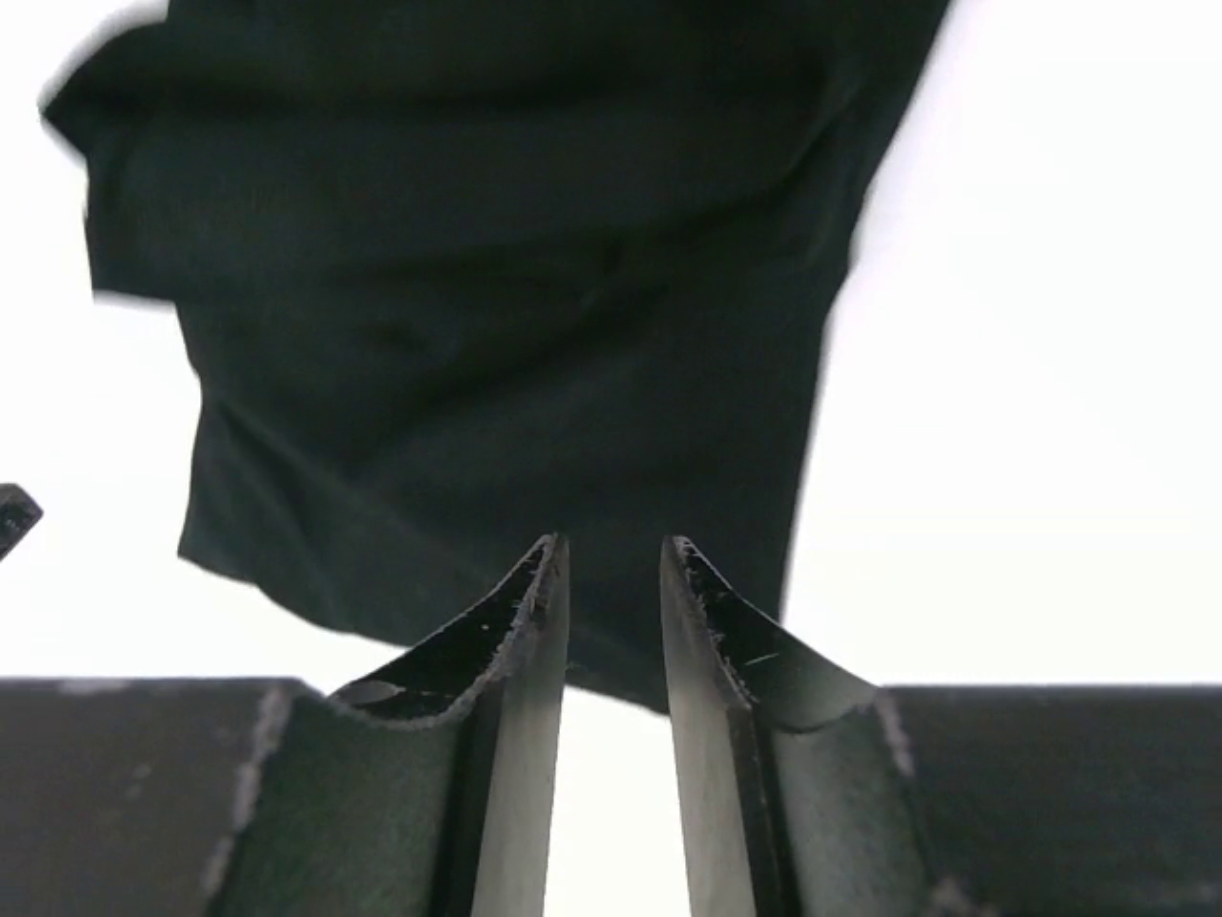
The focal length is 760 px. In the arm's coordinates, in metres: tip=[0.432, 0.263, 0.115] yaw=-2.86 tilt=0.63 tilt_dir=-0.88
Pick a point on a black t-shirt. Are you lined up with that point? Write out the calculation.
Black t-shirt: at (499, 262)
Spot straight below the gripper: (683, 429)
Offset right in the image ≈ -0.048 m
Offset up in the image ≈ 0.047 m
Image right, in the arm's axes = (cos(yaw), sin(yaw)) = (cos(-2.86), sin(-2.86)) = (-0.961, -0.278)
Image up, in the arm's axes = (-sin(yaw), cos(yaw)) = (0.278, -0.961)
Move = offset right × image right + offset up × image up = -0.048 × (-0.961, -0.278) + 0.047 × (0.278, -0.961) = (0.059, -0.032) m
Goal = tip + move = (0.432, 0.263) + (0.059, -0.032) = (0.491, 0.231) m
Distance to move = √(0.059² + (-0.032)²) = 0.067 m
Lined up (within 0.02 m)? 0.067 ≥ 0.02, so no
